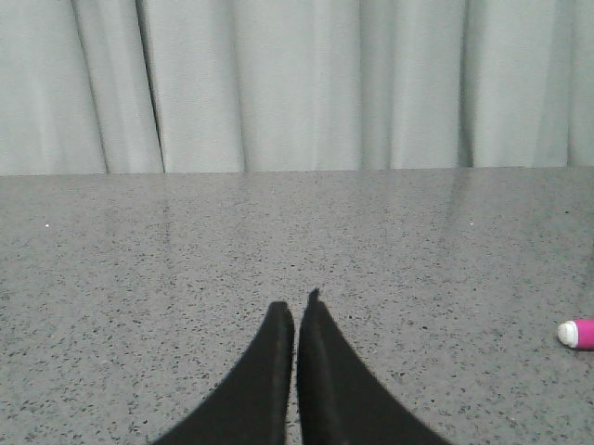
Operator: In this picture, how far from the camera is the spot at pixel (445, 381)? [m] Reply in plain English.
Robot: Estimated at 0.240 m.
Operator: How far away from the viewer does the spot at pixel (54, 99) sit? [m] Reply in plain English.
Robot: It's 0.565 m away.
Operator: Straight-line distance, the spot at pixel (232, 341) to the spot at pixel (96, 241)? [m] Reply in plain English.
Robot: ~0.201 m
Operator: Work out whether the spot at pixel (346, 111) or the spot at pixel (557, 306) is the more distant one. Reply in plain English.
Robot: It's the spot at pixel (346, 111).
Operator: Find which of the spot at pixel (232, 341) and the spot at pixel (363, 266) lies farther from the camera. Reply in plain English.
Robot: the spot at pixel (363, 266)
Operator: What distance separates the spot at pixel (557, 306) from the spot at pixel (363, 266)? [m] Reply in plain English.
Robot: Estimated: 0.133 m.
